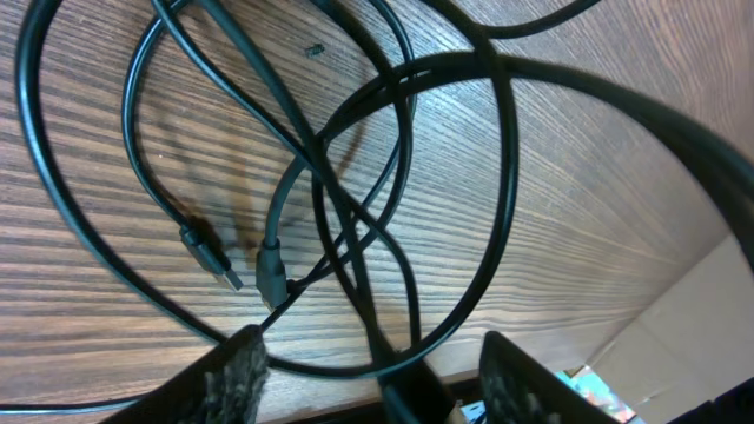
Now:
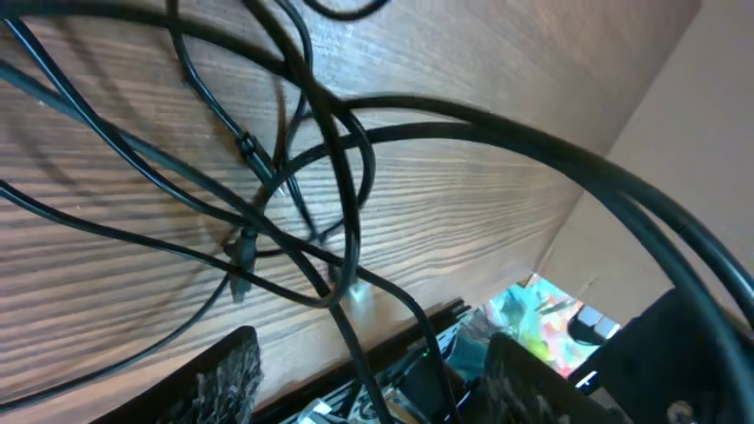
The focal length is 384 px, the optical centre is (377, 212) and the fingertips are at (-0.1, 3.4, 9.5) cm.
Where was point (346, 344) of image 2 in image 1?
[378, 384]
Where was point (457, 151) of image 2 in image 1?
[553, 209]
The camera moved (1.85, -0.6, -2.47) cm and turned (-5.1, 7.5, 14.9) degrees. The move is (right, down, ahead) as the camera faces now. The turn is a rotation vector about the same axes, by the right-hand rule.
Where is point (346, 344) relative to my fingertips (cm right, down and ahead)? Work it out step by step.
Same point in image 1: (378, 384)
Lens distortion: small
Without the rotation = (378, 384) rotated by (5.1, -7.5, -14.9) degrees = (367, 345)
Shift in x = 367 - 346 = 21 px
Pixels from centre = 367 - 377 = -10 px
Depth = (focal length * move right - pixels from centre * move ahead) / shift = (384 * 1.85 - (-10) * (-2.47)) / 21 = (710.4 - 24.7) / 21 = 685.7 / 21 = 32.7 cm
Right of the camera = (x - centre x) * depth / focal length = (346 - 377) * 32.7 / 384 = -2.6 cm
Down from the camera = (y - centre y) * depth / focal length = (344 - 212) * 32.7 / 384 = 11.2 cm
Offset = (right, down, depth) - fingertips = (-2.6, 11.2, 32.7) - (-0.1, 3.4, 9.5) = (-2.5, 7.8, 23.2) cm
Between the fingers? no
